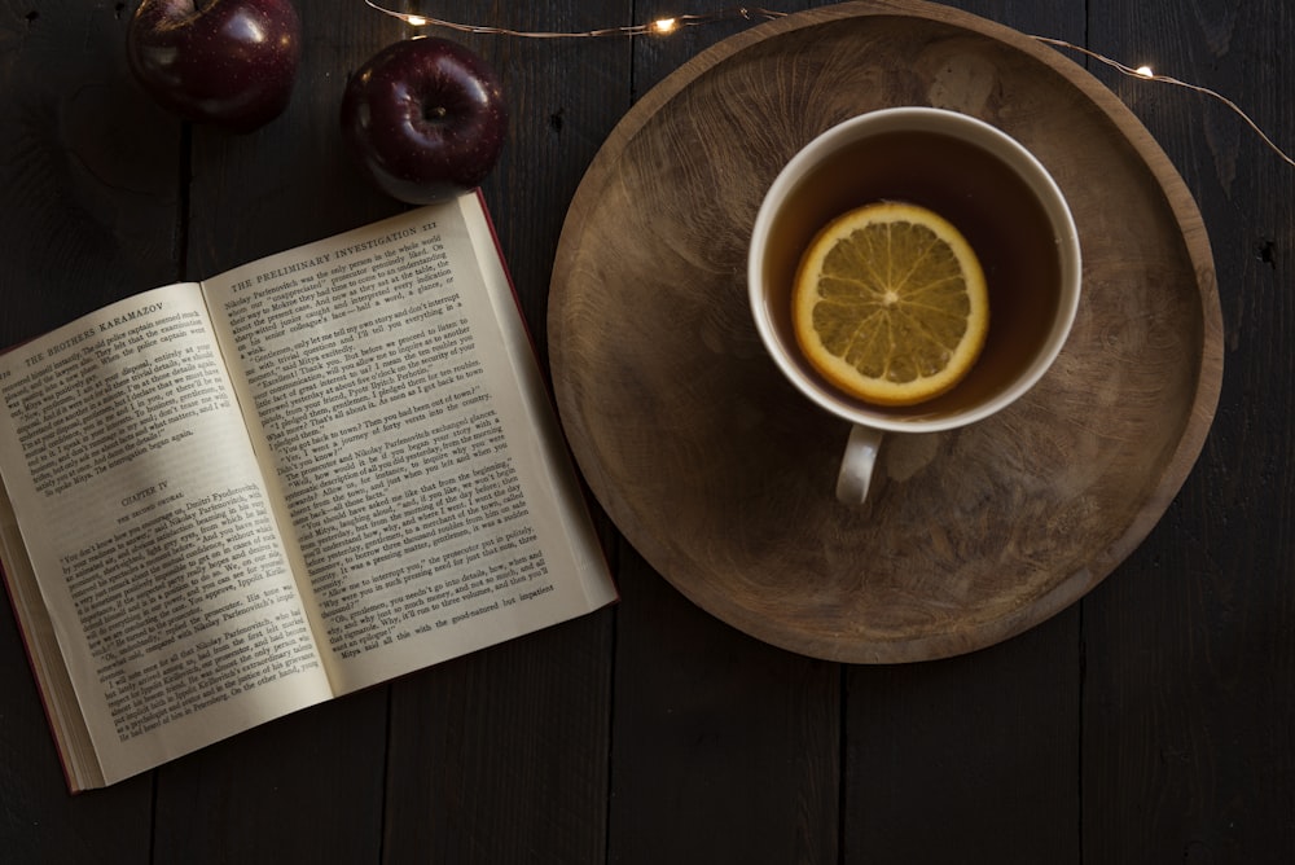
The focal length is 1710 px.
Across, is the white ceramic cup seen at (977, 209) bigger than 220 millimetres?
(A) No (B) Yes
A
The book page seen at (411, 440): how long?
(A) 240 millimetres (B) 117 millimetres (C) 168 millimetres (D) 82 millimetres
C
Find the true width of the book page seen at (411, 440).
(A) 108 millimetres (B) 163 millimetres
A
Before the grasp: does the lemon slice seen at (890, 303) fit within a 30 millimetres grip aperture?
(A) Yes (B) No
B
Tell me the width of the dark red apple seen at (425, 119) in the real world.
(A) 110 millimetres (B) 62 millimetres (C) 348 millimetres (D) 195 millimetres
B
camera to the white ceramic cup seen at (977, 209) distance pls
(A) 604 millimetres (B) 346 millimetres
A
